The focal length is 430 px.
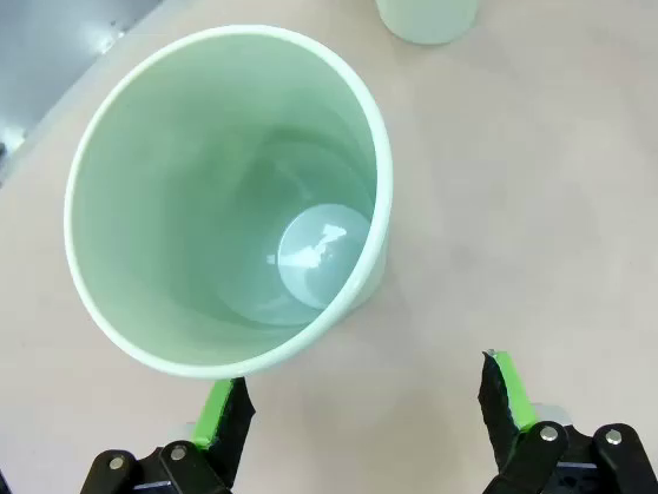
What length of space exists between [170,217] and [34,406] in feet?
0.909

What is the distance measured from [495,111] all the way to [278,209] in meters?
0.146

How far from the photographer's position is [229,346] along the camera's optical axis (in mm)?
118

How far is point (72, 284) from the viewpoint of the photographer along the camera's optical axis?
286 millimetres

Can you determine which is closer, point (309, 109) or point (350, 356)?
point (309, 109)

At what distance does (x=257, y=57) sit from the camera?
10.7cm

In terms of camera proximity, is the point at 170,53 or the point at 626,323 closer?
the point at 170,53

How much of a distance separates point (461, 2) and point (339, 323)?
0.656ft

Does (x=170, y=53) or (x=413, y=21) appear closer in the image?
(x=170, y=53)

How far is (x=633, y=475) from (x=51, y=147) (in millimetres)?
411

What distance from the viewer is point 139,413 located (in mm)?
263

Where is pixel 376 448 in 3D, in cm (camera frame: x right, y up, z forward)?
(2.8, -11.9, 23.2)

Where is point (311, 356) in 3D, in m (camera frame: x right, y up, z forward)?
(-0.010, -0.064, 0.246)

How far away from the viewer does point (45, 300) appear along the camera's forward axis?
290mm

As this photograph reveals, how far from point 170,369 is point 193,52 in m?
0.082

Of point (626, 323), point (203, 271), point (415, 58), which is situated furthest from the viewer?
point (415, 58)

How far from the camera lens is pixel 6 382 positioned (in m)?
0.292

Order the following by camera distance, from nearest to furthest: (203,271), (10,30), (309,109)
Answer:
(309,109) → (203,271) → (10,30)

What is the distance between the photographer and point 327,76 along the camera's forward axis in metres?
0.099

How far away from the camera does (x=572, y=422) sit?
211 mm

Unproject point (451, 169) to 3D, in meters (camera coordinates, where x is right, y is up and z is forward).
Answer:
(0.072, 0.046, 0.243)

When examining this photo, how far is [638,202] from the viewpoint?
21.7cm

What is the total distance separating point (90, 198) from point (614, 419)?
11.30 inches
